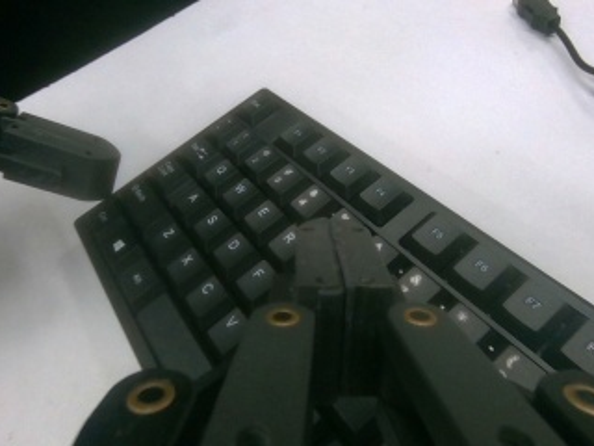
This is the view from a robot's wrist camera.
- Say the depth of the spot at pixel (468, 264).
- The depth of the spot at pixel (468, 264) is 13.8 cm.
- Say the depth of the spot at pixel (52, 99).
- The depth of the spot at pixel (52, 99) is 32.2 cm.
- Say the depth of the spot at pixel (56, 277).
- The depth of the spot at pixel (56, 277) is 20.6 cm.
- Say the depth of the spot at pixel (472, 287).
- The depth of the spot at pixel (472, 287) is 13.4 cm.
